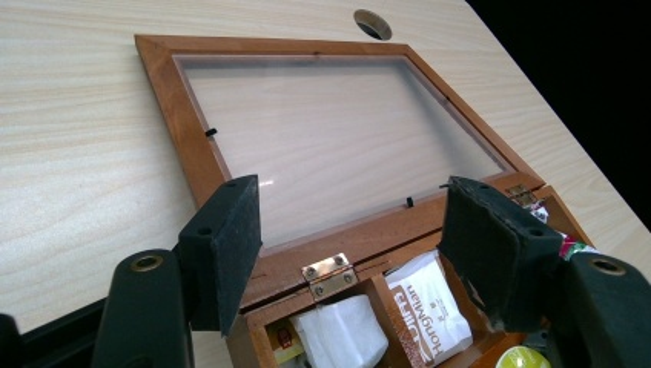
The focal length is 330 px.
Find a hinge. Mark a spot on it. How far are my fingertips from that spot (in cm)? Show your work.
Where the fingertips would meet: at (355, 203), depth ≈ 11.2 cm
Hinge: at (329, 275), depth ≈ 15.0 cm
Ahead = object depth − fingertip depth = 15.0 − 11.2 = 3.8 cm
Right of the fingertips ≈ -0.8 cm
Down from the fingertips ≈ 3.5 cm
Total distance = √(ahead² + right² + down²) = √(3.8² + (-0.8)² + 3.5²) = 5.2 cm
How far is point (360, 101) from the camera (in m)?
0.299
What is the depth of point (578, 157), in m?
0.426
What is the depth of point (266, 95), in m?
0.256
